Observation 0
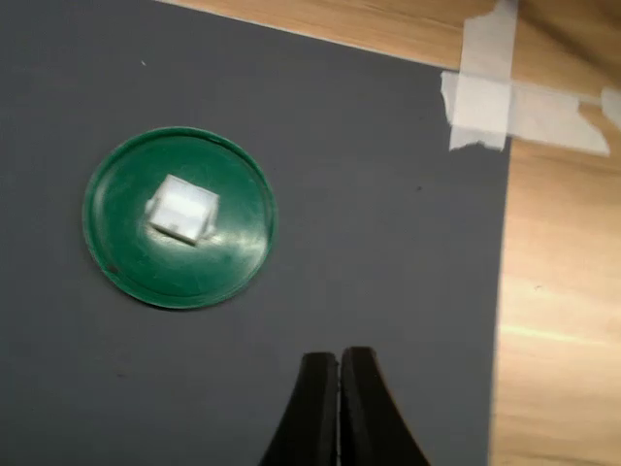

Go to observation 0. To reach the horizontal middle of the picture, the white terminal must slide right.
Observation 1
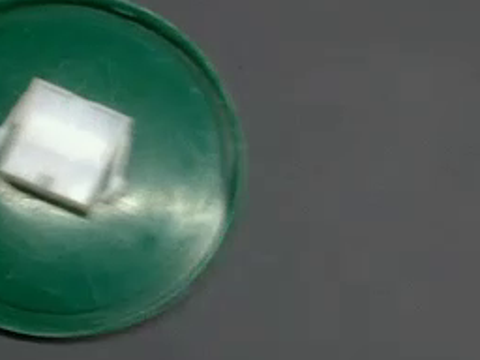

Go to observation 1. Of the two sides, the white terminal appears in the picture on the left.
